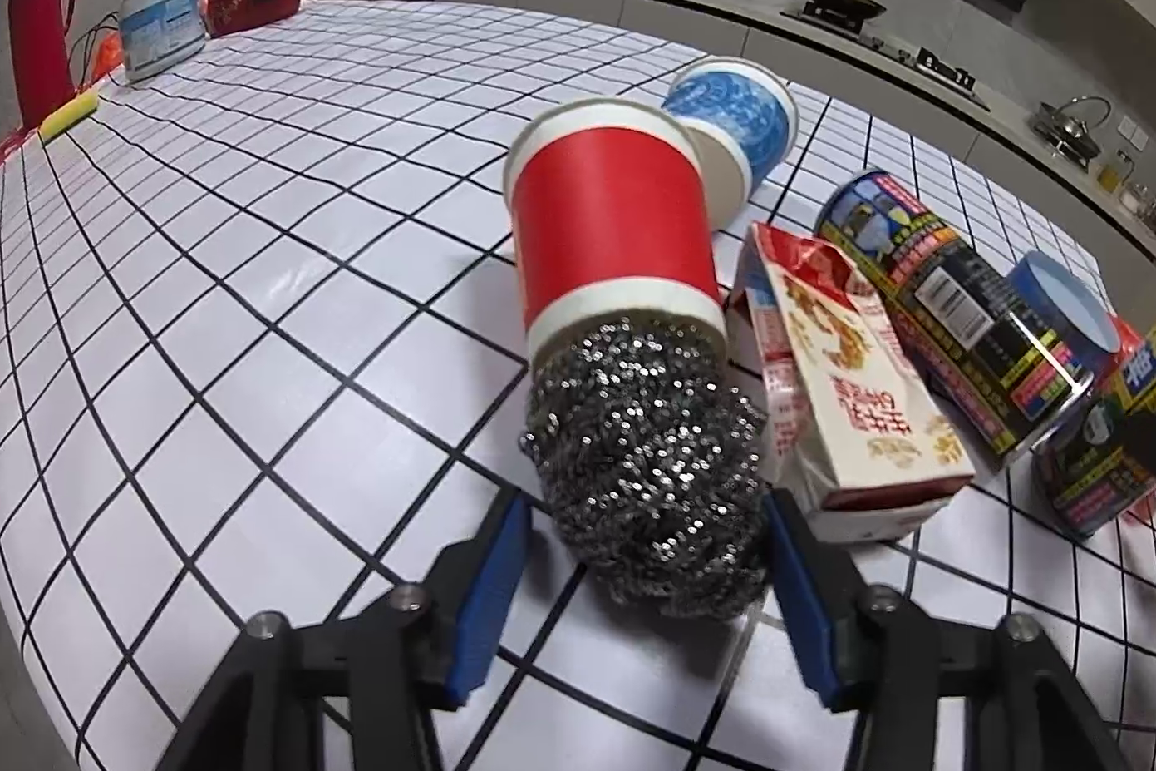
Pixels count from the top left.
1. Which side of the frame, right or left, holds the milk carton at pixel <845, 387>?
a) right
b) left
a
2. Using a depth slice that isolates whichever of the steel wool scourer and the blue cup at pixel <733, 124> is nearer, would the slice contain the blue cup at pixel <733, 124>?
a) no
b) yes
a
